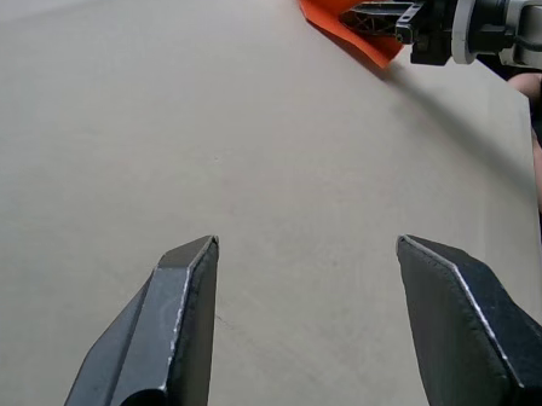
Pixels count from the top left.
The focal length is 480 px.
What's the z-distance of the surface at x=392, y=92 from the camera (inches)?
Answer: About 15.3 inches.
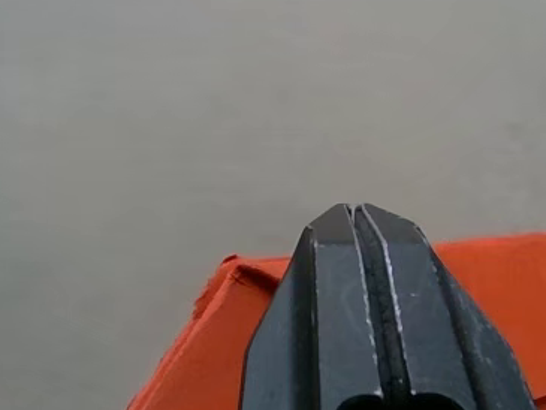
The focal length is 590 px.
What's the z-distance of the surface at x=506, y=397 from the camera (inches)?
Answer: About 2.2 inches.
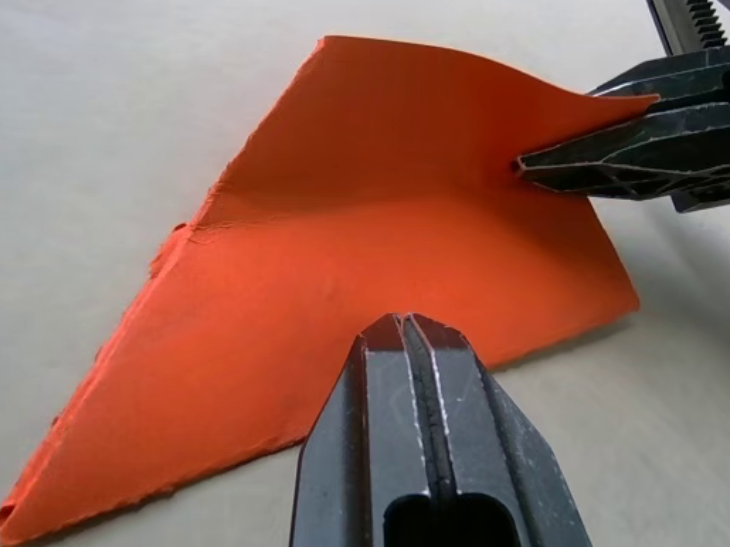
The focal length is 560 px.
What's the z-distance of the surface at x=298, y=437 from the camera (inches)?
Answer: About 3.4 inches.
